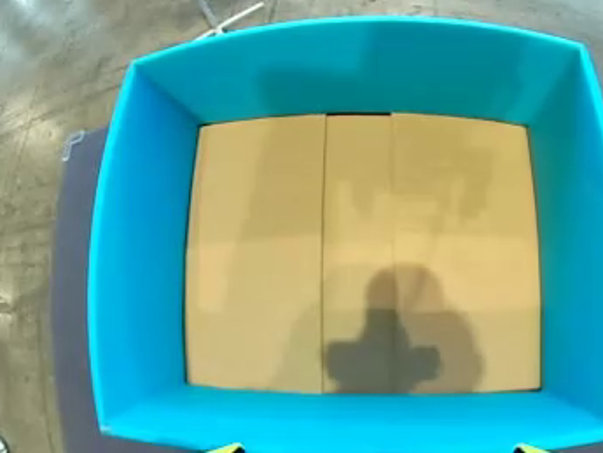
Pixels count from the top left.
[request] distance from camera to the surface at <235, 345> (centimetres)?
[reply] Around 34.2 centimetres.
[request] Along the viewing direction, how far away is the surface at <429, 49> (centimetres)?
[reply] Around 26.3 centimetres.
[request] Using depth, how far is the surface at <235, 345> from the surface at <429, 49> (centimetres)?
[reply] Around 31.3 centimetres.
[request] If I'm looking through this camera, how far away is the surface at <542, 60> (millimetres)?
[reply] Around 232 millimetres.
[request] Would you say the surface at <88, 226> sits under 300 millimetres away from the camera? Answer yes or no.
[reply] No.
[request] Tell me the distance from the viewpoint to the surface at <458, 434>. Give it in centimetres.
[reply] Around 18.6 centimetres.
